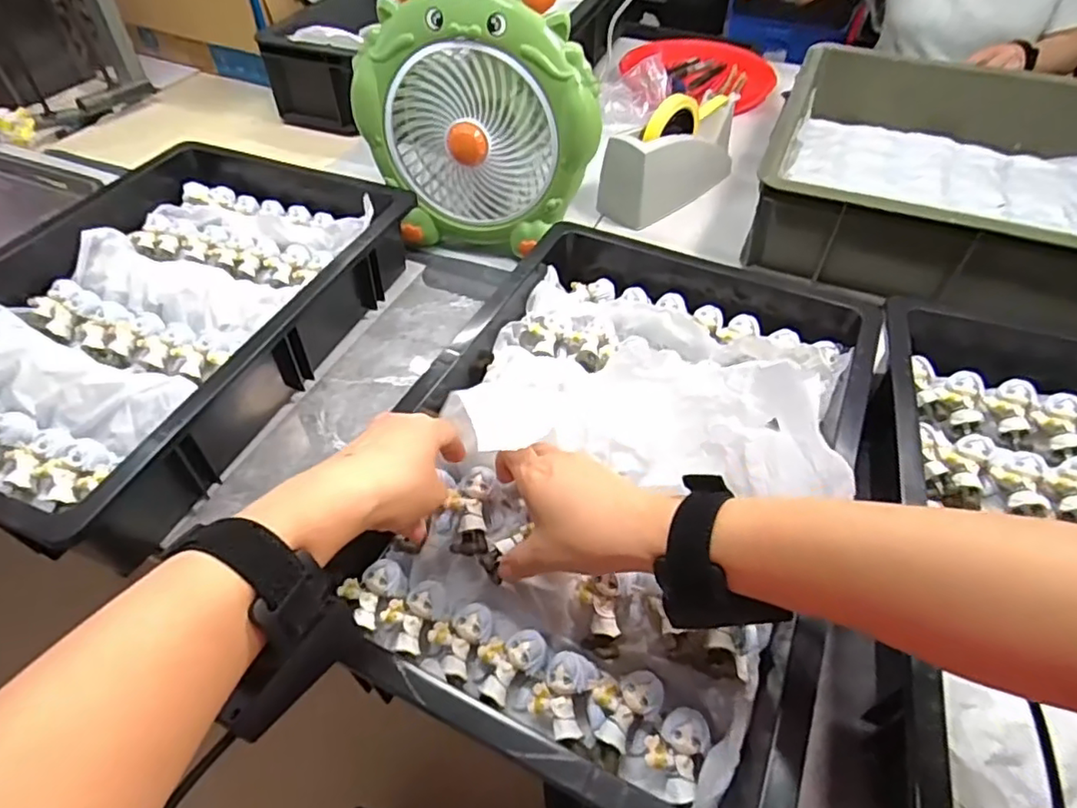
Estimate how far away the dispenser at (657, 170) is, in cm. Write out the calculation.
Endpoints: (596, 207), (733, 113)
Actual size ≈ 21.0 cm
Size in the image = √((733 - 596)² + (207 - 113)²) = 166 px
Focal length ≈ 610 px
Depth = focal length · actual size / size in the image = 610 · 21.0 / 166 = 77.2 cm
